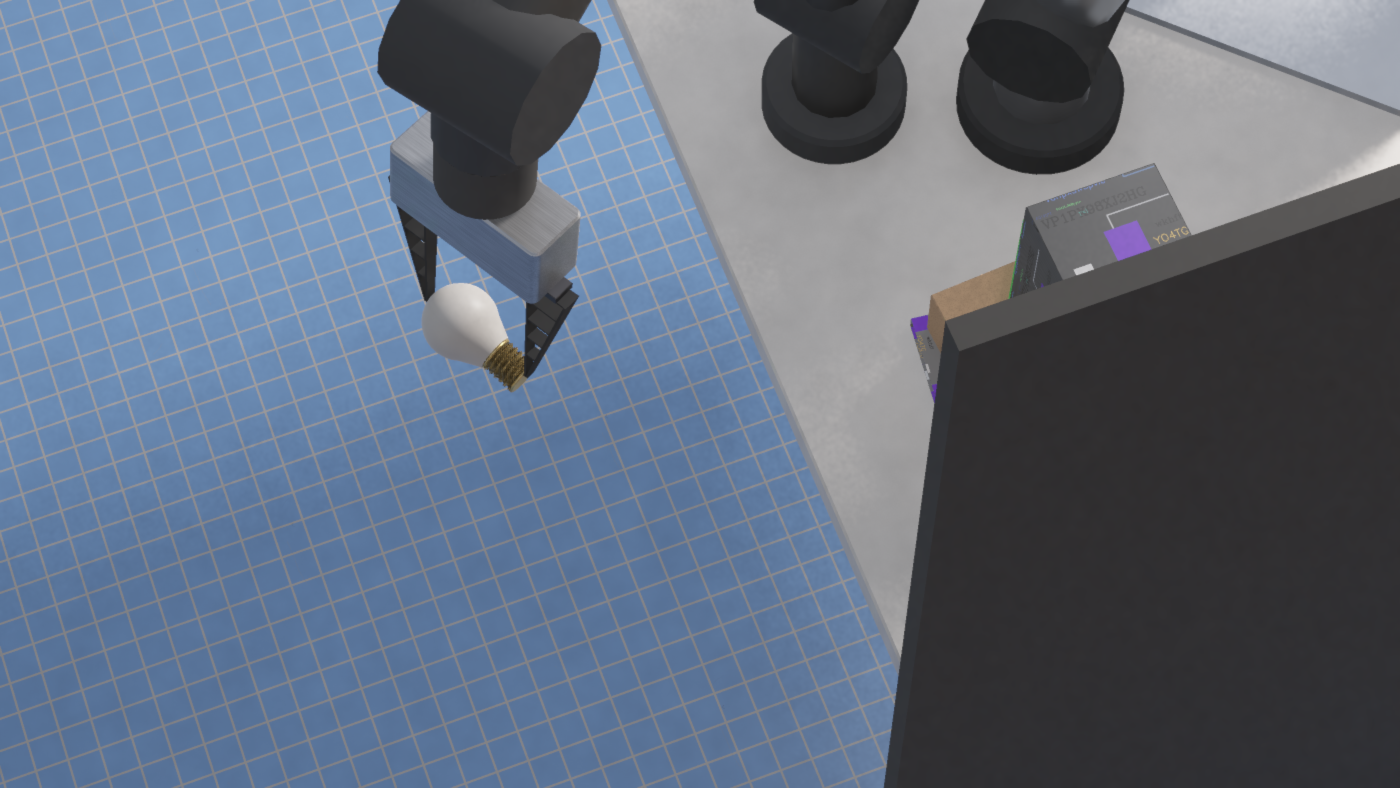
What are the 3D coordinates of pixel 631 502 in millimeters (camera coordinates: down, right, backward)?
(114, -72, -3186)

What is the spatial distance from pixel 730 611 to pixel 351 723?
15.96 inches

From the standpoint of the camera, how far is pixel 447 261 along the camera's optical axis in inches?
130.44

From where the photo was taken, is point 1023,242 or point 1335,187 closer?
point 1335,187

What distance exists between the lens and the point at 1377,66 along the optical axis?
2.414 m

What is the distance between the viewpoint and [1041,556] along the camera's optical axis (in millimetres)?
2003

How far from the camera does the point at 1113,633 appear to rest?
2207 mm

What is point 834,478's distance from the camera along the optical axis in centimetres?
227.4

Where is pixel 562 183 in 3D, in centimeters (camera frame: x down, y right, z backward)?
(-23.4, -15.3, -335.3)

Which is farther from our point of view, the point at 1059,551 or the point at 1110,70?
the point at 1110,70

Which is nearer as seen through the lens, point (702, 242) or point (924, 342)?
point (924, 342)

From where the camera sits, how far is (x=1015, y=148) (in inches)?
92.80

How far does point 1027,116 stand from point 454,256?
1093 millimetres

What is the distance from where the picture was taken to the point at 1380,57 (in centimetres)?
241.7

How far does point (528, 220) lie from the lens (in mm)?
1829

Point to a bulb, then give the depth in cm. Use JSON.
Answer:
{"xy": [472, 332], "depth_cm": 198.0}

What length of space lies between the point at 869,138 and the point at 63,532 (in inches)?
47.04

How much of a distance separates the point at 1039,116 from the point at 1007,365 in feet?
2.257
